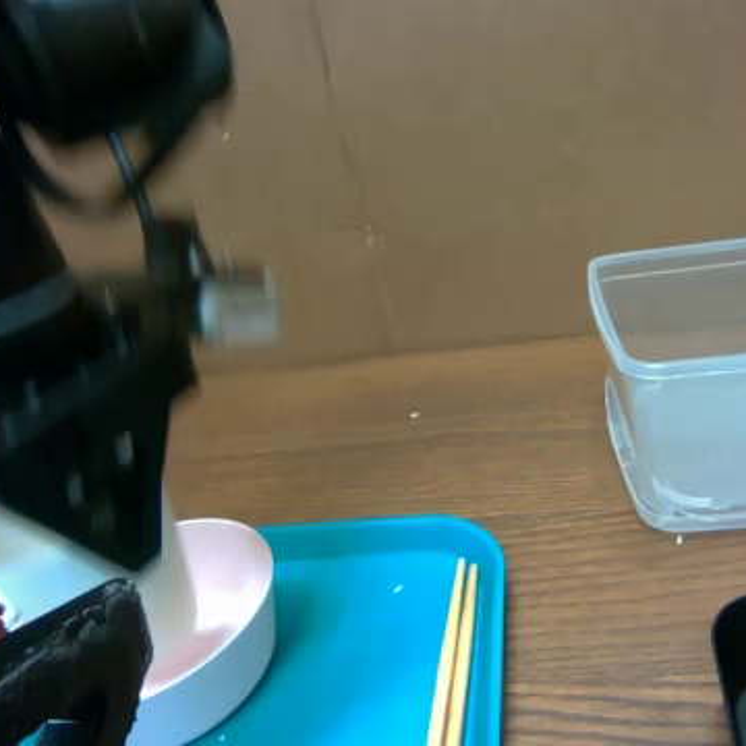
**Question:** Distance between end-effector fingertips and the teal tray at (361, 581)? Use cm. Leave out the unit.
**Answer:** 29.2

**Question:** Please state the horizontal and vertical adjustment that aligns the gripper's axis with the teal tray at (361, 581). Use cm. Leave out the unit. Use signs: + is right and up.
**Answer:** (-5.8, -18.8)

